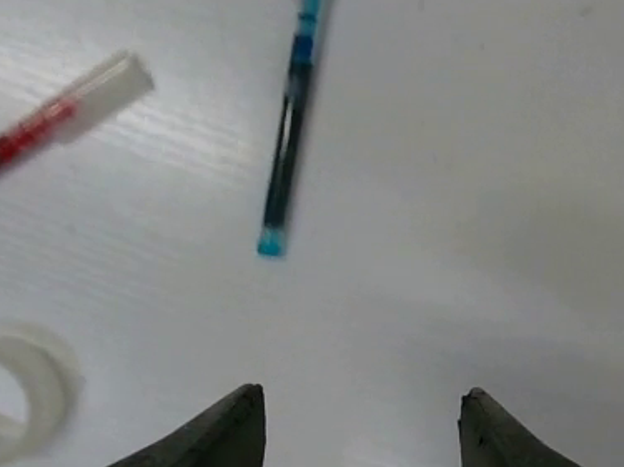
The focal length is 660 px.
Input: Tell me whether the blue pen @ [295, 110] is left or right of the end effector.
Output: left
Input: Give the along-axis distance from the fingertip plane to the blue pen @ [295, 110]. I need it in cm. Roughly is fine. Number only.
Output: 14
